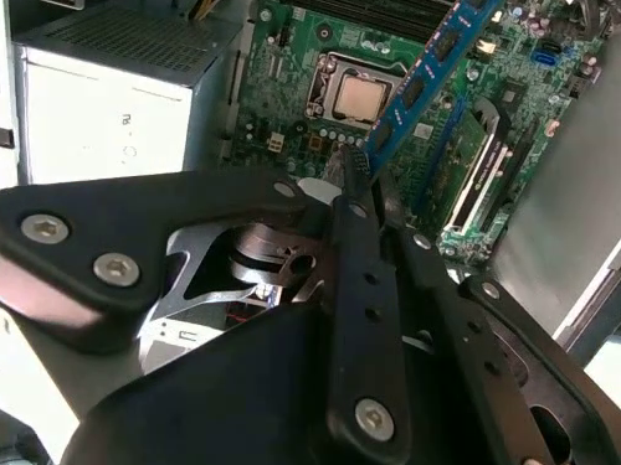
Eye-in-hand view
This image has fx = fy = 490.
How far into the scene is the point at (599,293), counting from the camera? About 27 centimeters.
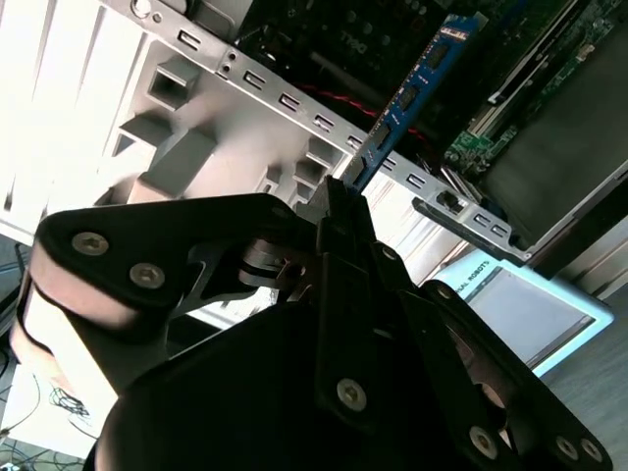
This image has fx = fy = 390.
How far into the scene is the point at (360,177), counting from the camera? About 16 centimeters.
